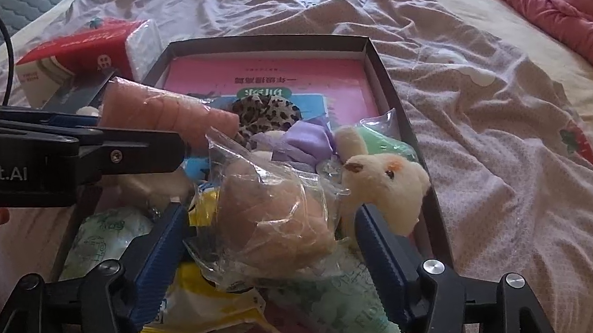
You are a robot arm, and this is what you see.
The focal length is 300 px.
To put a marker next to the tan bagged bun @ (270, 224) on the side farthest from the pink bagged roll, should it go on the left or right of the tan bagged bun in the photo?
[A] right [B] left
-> [A]
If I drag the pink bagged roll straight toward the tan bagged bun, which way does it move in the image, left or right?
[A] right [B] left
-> [A]
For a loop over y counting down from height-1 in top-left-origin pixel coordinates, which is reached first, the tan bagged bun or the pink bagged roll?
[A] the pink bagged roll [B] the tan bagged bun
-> [B]
